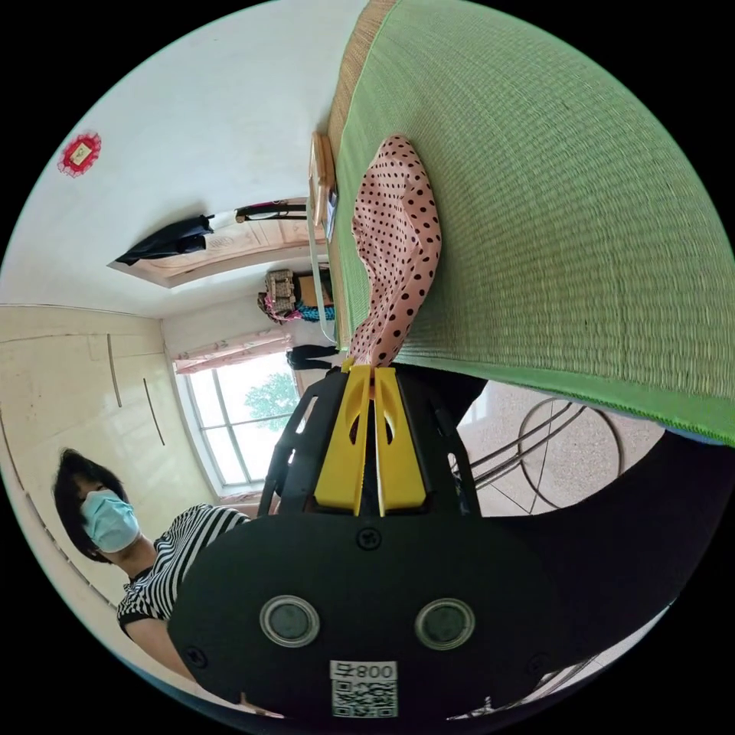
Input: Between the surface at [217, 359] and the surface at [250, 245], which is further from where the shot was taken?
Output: the surface at [217, 359]
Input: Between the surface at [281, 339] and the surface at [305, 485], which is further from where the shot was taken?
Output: the surface at [281, 339]
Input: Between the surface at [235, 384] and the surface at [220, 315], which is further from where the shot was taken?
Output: the surface at [235, 384]
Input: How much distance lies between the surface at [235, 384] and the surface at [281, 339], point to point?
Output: around 1.20 m
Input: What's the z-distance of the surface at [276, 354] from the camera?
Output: around 3.37 m
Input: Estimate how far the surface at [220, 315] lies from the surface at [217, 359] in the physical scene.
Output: around 0.70 m
